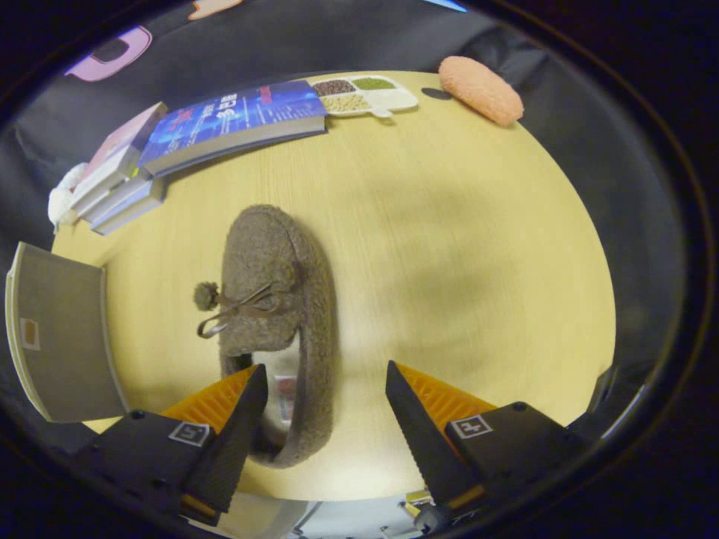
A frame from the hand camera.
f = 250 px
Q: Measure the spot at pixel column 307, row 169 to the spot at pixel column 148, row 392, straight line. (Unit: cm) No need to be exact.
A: 38 cm
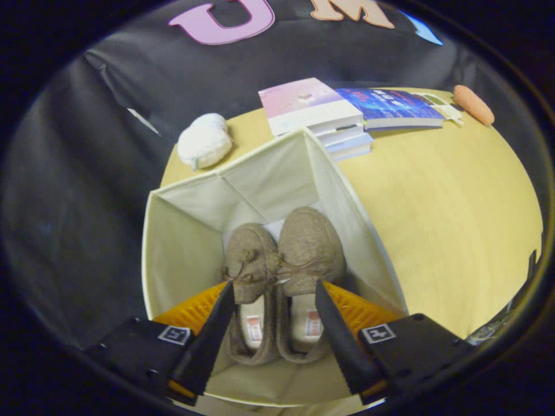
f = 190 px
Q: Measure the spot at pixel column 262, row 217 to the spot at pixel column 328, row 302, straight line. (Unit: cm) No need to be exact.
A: 19 cm
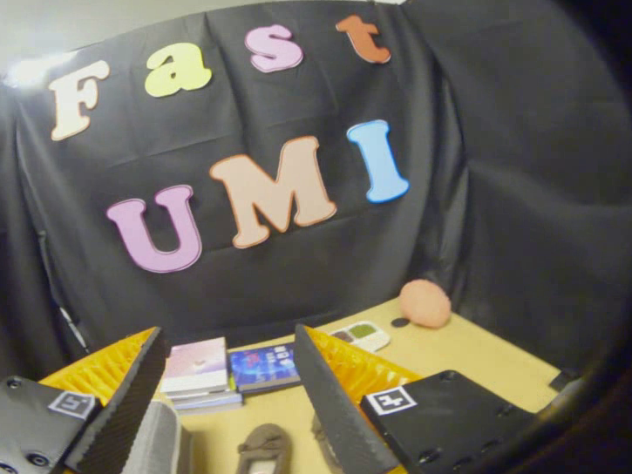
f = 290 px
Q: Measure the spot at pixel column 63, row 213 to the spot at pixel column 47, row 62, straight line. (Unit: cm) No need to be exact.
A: 80 cm
